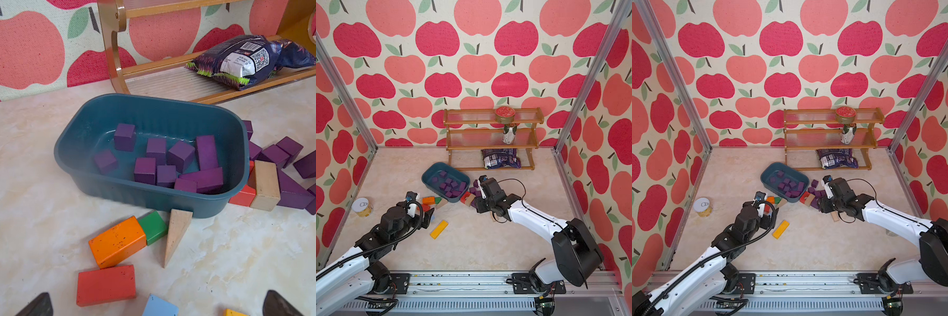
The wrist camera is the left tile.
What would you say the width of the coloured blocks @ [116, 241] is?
1.4 in
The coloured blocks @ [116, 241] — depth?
9.1 in
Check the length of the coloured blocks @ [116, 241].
2.3 in
